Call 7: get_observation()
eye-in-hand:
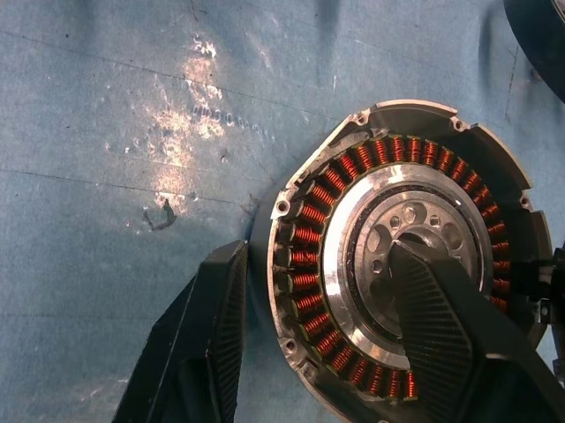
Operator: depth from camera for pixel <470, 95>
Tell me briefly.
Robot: Along the camera's viewing axis, pixel <470, 95> is 15.8 cm out.
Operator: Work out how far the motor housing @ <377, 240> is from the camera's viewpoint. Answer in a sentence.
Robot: The z-distance from the camera to the motor housing @ <377, 240> is 10.8 cm.
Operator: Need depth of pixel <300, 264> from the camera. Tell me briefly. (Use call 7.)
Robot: Looking through the camera, pixel <300, 264> is about 10.1 cm away.
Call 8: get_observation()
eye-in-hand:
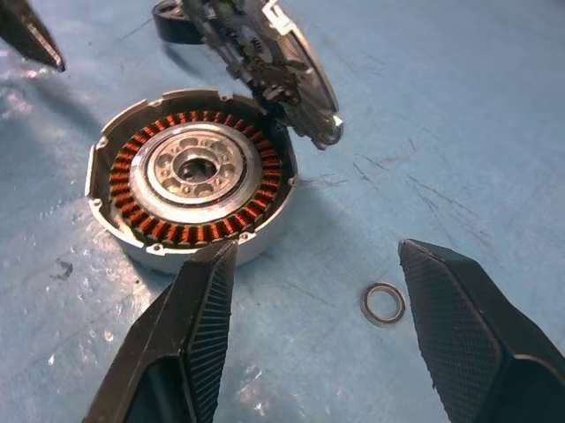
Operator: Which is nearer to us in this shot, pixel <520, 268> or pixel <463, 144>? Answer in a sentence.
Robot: The nearer to the camera, of pixel <520, 268> and pixel <463, 144>, is pixel <520, 268>.
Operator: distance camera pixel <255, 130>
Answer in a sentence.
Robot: From where the picture was taken, pixel <255, 130> is about 18.3 cm away.
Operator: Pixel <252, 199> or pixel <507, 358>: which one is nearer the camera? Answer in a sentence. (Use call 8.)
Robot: Comparing pixel <252, 199> with pixel <507, 358>, the nearer to the camera is pixel <507, 358>.
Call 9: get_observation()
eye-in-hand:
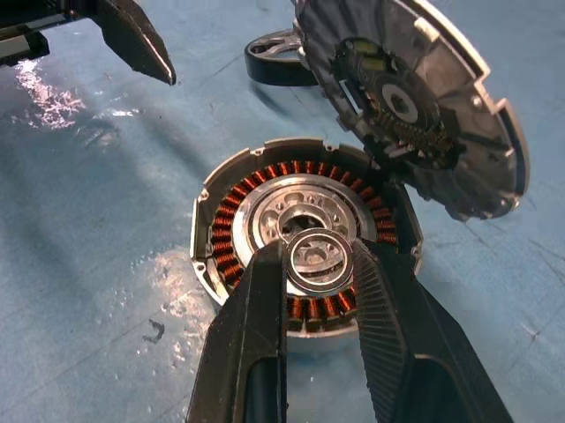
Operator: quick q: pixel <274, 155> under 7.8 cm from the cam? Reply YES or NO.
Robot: NO
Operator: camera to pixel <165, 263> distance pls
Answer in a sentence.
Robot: The estimated depth of pixel <165, 263> from the camera is 16.7 cm.
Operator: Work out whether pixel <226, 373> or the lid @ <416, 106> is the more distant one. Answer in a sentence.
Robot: Of pixel <226, 373> and the lid @ <416, 106>, the more distant from the viewpoint is the lid @ <416, 106>.
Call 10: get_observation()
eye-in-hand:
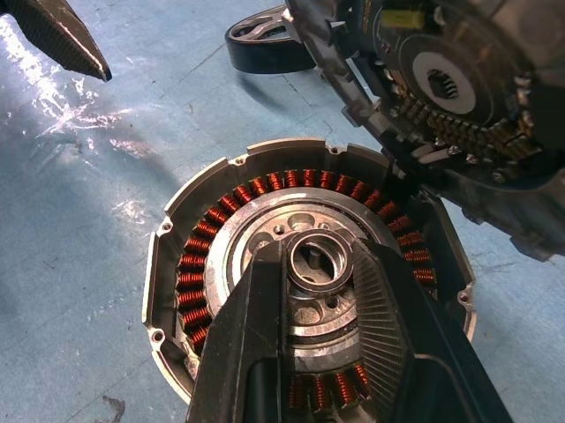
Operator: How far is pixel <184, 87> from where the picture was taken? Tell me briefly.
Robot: In camera coordinates, pixel <184, 87> has a depth of 20.0 cm.
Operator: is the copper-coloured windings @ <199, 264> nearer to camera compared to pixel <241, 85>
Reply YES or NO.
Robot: YES
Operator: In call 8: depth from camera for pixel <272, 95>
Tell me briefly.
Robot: The photo places pixel <272, 95> at a depth of 15.6 cm.
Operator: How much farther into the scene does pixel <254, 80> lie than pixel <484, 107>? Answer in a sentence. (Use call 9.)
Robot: The additional distance from the camera to pixel <254, 80>, beyond pixel <484, 107>, is 14.2 cm.
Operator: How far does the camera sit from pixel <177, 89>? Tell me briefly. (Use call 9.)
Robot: The depth of pixel <177, 89> is 24.0 cm.
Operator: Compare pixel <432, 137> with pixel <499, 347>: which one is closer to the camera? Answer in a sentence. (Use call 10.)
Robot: Between pixel <432, 137> and pixel <499, 347>, the one that comes first in depth is pixel <432, 137>.
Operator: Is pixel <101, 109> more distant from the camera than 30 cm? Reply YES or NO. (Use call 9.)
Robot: NO
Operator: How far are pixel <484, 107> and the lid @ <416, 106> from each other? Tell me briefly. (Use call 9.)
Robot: The distance from pixel <484, 107> to the lid @ <416, 106> is 2.7 cm.
